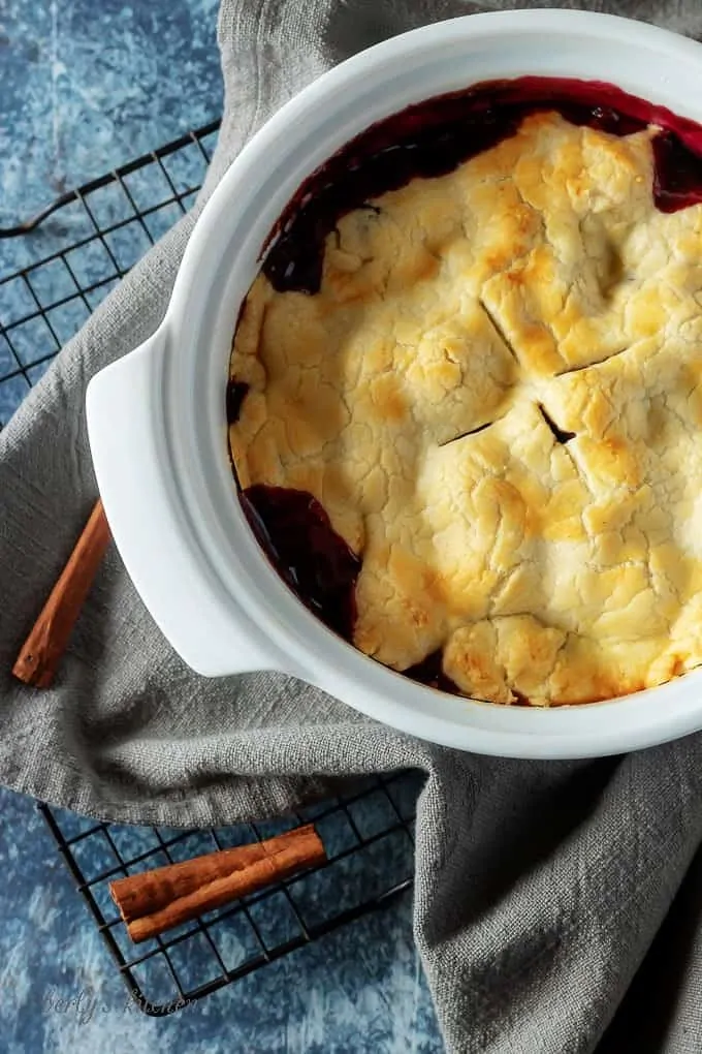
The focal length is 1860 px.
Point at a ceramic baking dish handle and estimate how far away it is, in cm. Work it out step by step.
Pixel: (162, 519)
Endpoints: (108, 367), (219, 674)
Apparent size = √((219 - 108)² + (674 - 367)²) = 326 px
Real size ≈ 10.1 cm
Depth = focal length × real size / apparent size = 1860 × 10.1 / 326 = 57.6 cm
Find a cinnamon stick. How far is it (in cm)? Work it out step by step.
Pixel: (211, 880)
Endpoints: (120, 913), (320, 842)
Apparent size = √((320 - 120)² + (913 - 842)²) = 212 px
Real size ≈ 7.7 cm
Depth = focal length × real size / apparent size = 1860 × 7.7 / 212 = 67.6 cm
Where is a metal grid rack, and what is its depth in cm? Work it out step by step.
Pixel: (260, 915)
Endpoints: (99, 925), (412, 848)
Apparent size = √((412 - 99)² + (925 - 848)²) = 322 px
Real size ≈ 12.0 cm
Depth = focal length × real size / apparent size = 1860 × 12.0 / 322 = 69.3 cm
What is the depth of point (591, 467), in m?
0.58
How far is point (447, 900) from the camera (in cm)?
64.5
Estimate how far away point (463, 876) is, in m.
0.65
